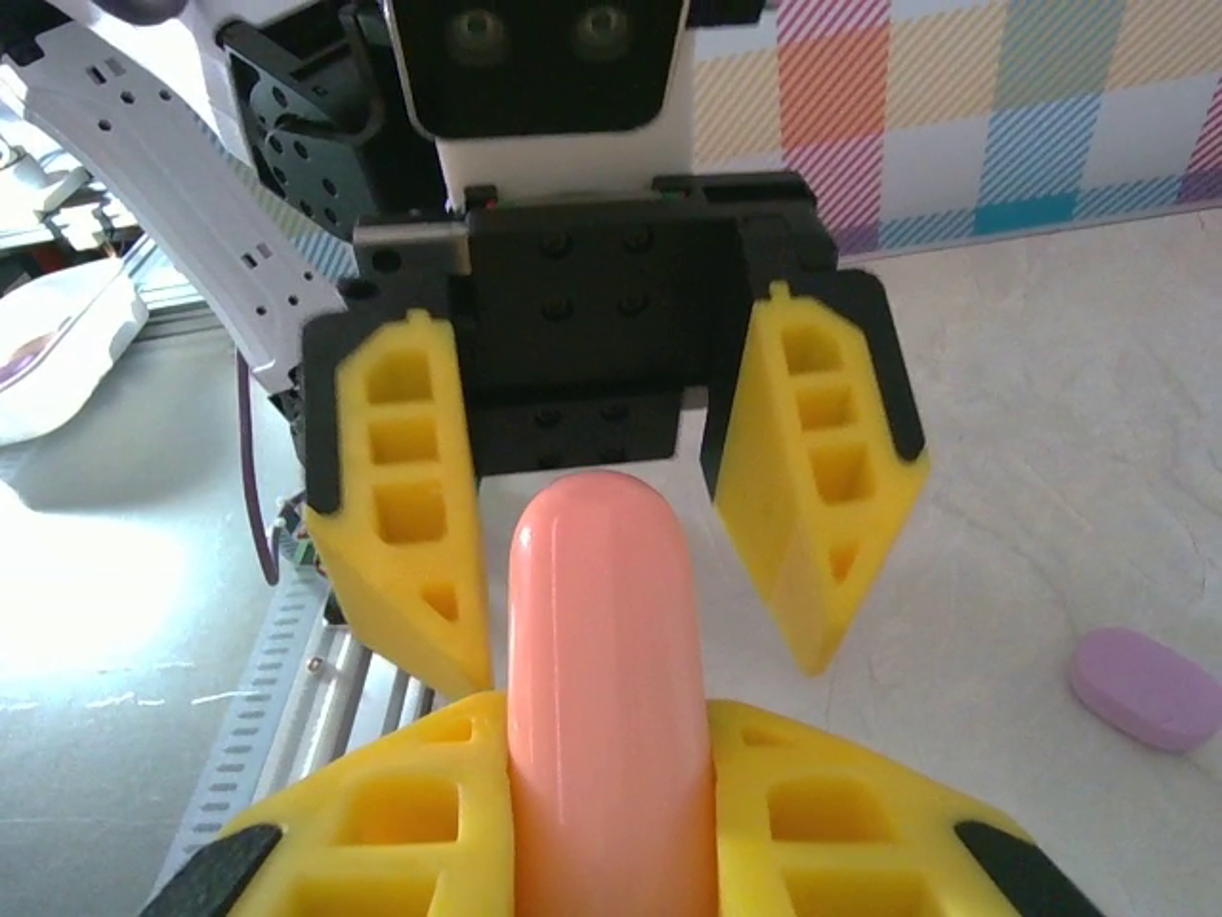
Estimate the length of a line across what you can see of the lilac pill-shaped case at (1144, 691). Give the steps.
Real size ≈ 4.5 cm
Edge pixels: (1122, 732), (1169, 648)
Size in pixels = √((1169 − 1122)² + (732 − 648)²) = 96 px
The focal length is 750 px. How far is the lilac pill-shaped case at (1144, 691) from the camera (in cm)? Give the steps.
Distance = focal length × real size / size in pixels = 750 × 4.5 / 96 = 35.2 cm
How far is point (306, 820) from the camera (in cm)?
6.5
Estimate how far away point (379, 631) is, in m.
0.114
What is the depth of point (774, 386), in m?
0.129
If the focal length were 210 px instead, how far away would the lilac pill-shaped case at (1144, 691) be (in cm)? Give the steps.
Distance = focal length × real size / size in pixels = 210 × 4.5 / 96 = 9.8 cm
